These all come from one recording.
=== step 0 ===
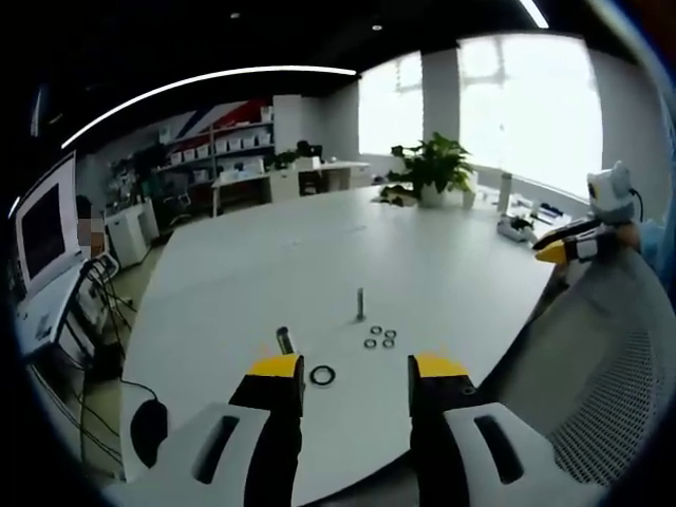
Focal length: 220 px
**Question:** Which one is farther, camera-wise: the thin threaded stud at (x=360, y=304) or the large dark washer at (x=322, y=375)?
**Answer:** The thin threaded stud.

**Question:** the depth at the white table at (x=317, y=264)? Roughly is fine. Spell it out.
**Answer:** Fifty-four centimetres.

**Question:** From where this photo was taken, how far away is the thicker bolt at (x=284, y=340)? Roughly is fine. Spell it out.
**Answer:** Twenty-six centimetres.

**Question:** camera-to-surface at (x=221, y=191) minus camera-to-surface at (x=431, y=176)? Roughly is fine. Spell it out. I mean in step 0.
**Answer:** Three hundred twenty-four centimetres.

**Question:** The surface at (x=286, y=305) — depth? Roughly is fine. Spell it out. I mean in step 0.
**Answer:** Forty-one centimetres.

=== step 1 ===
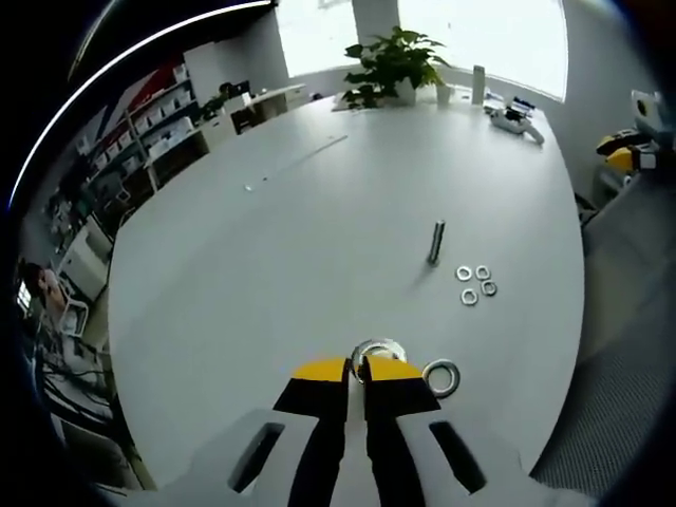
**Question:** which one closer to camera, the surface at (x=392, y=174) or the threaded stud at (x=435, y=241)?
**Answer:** The threaded stud at (x=435, y=241).

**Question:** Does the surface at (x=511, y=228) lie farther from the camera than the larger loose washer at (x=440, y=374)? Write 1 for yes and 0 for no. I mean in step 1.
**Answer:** 1

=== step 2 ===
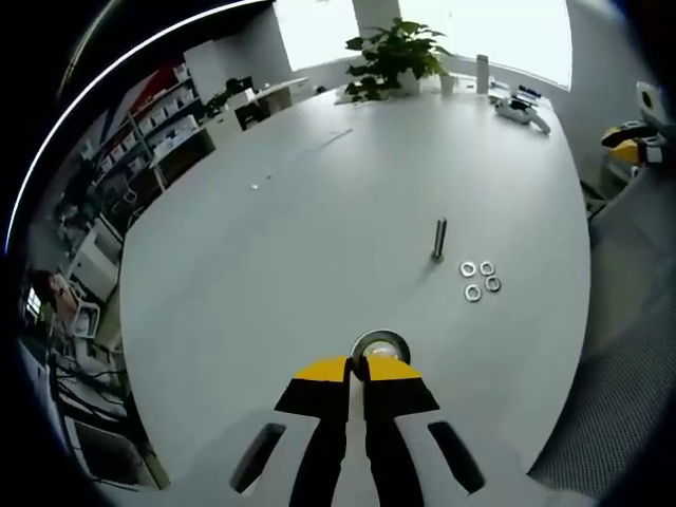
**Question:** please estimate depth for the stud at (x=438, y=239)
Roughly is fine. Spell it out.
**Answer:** Twenty-two centimetres.

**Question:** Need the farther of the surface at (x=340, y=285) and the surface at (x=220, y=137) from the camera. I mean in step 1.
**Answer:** The surface at (x=220, y=137).

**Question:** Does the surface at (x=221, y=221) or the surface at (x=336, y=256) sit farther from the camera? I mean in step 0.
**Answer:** The surface at (x=221, y=221).

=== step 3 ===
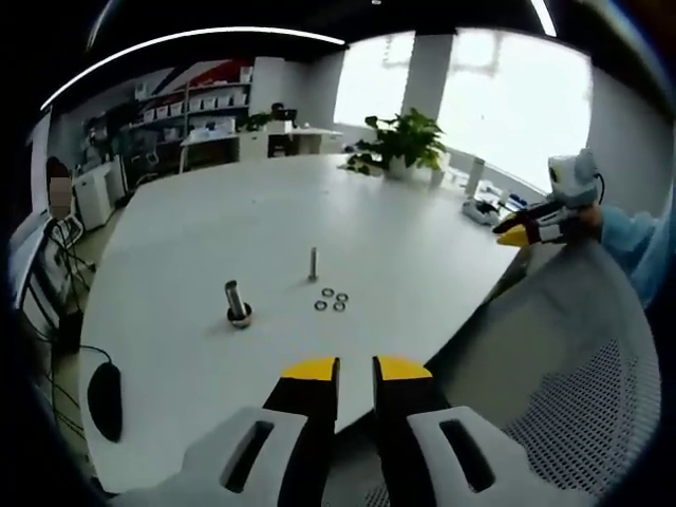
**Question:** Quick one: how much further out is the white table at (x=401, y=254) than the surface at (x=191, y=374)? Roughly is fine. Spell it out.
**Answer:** Twenty-eight centimetres.

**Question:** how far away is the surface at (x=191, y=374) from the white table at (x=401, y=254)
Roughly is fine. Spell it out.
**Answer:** Forty-four centimetres.

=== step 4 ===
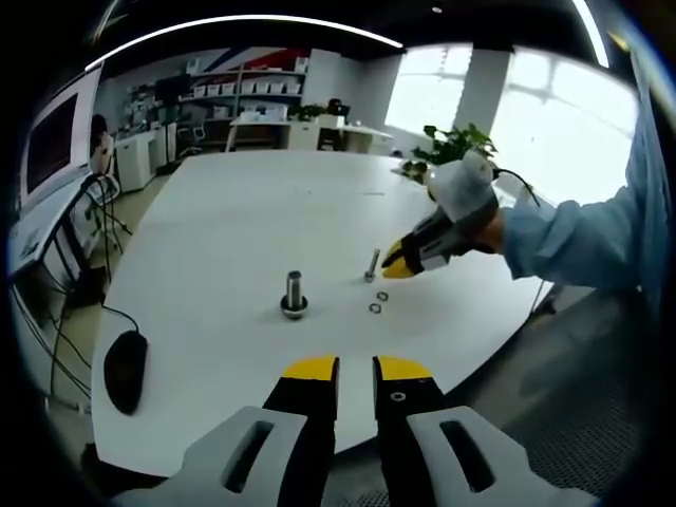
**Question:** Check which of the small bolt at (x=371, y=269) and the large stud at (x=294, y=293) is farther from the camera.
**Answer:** The small bolt.

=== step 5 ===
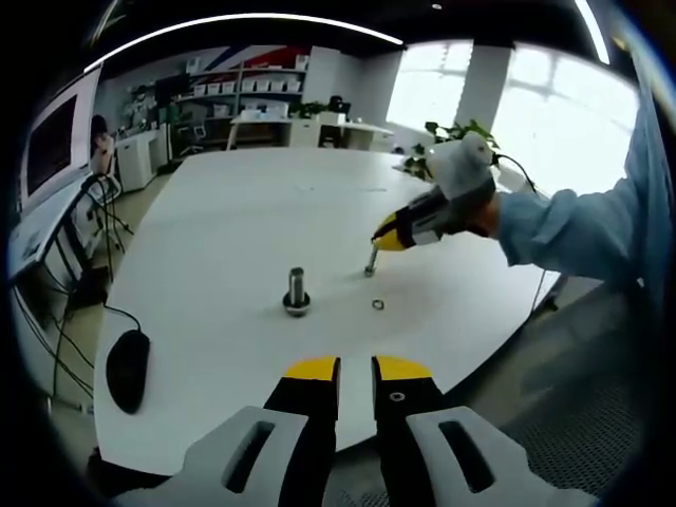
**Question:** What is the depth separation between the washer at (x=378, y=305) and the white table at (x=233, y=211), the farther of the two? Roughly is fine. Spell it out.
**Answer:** Thirteen centimetres.

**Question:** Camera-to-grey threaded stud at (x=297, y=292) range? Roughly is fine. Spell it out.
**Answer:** Twenty-seven centimetres.

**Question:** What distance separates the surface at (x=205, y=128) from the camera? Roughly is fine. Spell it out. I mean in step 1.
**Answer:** One hundred eighty-four centimetres.

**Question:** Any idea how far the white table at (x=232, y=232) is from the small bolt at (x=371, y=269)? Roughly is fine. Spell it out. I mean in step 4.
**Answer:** Twenty-nine centimetres.

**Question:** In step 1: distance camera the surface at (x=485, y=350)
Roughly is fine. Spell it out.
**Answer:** Seventeen centimetres.

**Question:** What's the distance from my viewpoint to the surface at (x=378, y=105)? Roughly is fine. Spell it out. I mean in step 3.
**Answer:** Two hundred eighty-eight centimetres.

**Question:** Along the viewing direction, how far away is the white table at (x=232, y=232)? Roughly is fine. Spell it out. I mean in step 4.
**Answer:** Forty-one centimetres.

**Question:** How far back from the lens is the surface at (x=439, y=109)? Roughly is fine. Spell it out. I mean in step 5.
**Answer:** Two hundred sixty-three centimetres.

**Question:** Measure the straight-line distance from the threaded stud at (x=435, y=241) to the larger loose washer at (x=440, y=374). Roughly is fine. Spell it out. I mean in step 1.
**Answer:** Thirteen centimetres.

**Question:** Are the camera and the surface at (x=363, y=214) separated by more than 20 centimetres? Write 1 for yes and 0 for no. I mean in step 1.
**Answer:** 1

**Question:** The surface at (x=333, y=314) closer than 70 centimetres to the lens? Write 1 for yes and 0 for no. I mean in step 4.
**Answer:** 1

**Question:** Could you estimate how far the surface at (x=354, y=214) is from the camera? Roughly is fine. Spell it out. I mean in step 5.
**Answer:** Fifty-four centimetres.

